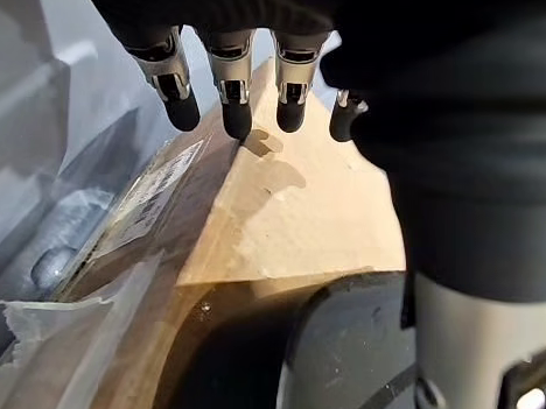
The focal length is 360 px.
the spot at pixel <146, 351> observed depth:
10.6 cm
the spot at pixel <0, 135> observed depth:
15.6 cm
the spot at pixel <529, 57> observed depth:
4.7 cm
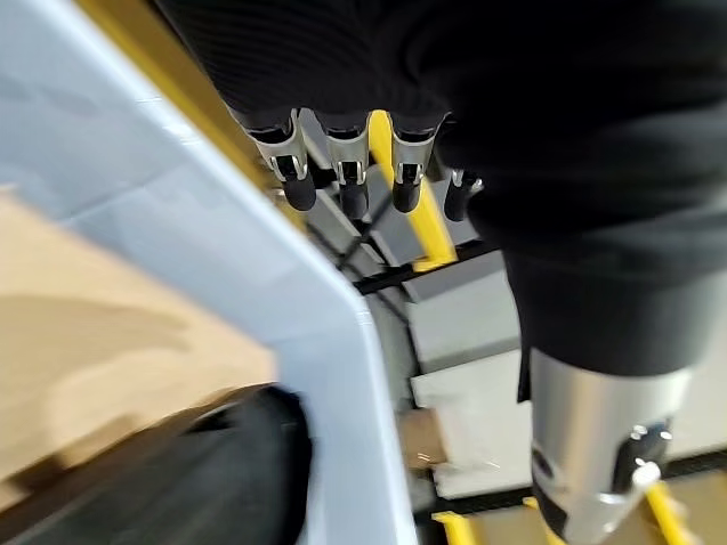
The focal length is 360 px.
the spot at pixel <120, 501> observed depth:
12.6 cm
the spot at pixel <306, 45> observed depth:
7.0 cm
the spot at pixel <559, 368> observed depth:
6.3 cm
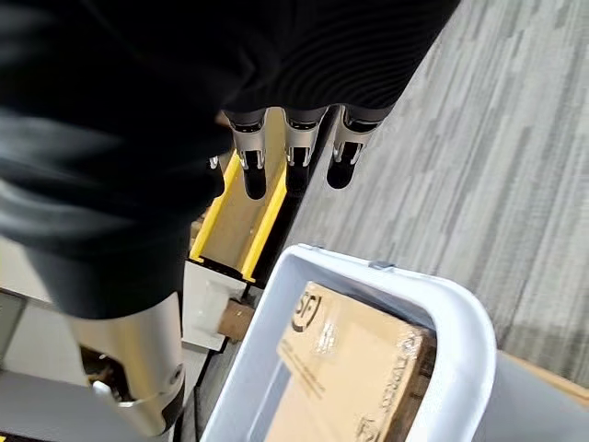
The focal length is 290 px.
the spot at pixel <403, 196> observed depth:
86.1 cm
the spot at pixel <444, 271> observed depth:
66.1 cm
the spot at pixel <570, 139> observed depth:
53.4 cm
